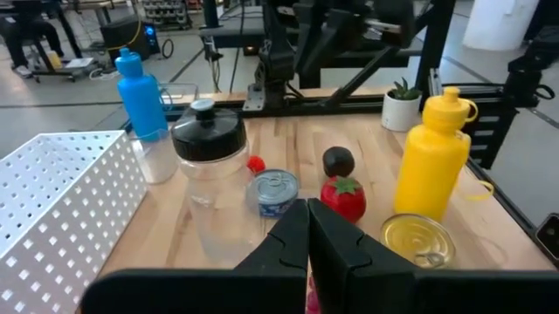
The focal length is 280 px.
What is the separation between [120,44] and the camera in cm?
393.8

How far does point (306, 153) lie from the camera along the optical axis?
57.9 cm

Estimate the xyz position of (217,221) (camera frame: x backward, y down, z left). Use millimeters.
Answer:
(-287, 62, 66)

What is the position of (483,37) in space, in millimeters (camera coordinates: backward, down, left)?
(-3673, -1599, -2648)

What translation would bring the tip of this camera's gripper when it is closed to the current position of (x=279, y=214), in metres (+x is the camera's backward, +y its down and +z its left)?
(-0.318, 0.063, 0.014)

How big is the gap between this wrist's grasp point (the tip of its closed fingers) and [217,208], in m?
0.187

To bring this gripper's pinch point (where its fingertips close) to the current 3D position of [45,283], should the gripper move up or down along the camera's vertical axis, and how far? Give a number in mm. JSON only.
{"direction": "down", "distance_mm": 109}

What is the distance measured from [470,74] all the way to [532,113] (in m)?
0.876

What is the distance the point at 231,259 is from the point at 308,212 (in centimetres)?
26.4

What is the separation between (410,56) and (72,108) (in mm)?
3381

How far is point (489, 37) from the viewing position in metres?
3.637

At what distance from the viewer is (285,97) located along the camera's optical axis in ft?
2.350

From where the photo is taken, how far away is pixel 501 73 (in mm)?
3081

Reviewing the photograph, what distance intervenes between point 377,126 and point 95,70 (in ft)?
14.306

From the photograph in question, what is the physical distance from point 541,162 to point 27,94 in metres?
5.098

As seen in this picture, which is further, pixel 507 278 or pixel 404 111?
pixel 404 111

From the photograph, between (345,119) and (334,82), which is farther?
(334,82)

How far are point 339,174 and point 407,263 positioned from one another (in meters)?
0.422

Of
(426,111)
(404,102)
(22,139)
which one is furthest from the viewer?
(22,139)

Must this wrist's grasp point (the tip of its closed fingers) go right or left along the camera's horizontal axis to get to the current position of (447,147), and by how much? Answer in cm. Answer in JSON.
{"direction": "right", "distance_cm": 18.6}

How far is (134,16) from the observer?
4042mm

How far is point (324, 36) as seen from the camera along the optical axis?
0.324 m

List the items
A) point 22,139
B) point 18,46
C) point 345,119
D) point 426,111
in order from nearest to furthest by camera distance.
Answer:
point 426,111, point 345,119, point 22,139, point 18,46

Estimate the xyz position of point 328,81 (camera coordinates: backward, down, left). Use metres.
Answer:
(-1.025, -0.283, -0.171)

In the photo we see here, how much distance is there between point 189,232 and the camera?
1.378 ft

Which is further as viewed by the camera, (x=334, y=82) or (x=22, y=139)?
(x=22, y=139)

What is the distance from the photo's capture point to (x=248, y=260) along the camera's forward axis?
0.204ft
